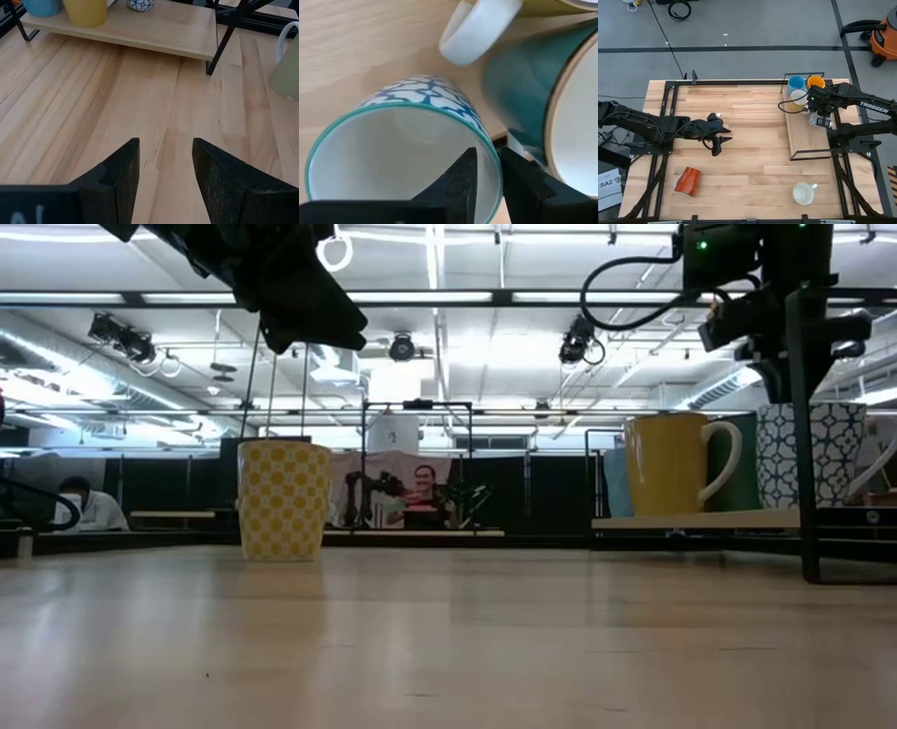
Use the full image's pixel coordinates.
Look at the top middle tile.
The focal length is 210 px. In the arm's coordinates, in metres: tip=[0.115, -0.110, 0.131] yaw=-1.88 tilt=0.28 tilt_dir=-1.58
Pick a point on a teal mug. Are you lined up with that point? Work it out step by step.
Teal mug: pixel (576, 98)
Where the gripper would land: (454, 110)
Gap right in the picture ≈ 0.034 m
Gap up in the picture ≈ 0.031 m
Picture right, in the arm's axes = (cos(yaw), sin(yaw)) = (cos(-1.88), sin(-1.88)) = (-0.304, -0.953)
Picture up, in the arm's axes = (-sin(yaw), cos(yaw)) = (0.953, -0.304)
Move = gap right × picture right + gap up × picture up = 0.034 × (-0.304, -0.953) + 0.031 × (0.953, -0.304) = (0.019, -0.042) m
Goal = tip + move = (0.115, -0.110) + (0.019, -0.042) = (0.134, -0.152) m
Length of the move = √(0.019² + (-0.042)²) = 0.046 m
Lined up (within 0.02 m)? 0.046 ≥ 0.02, so no
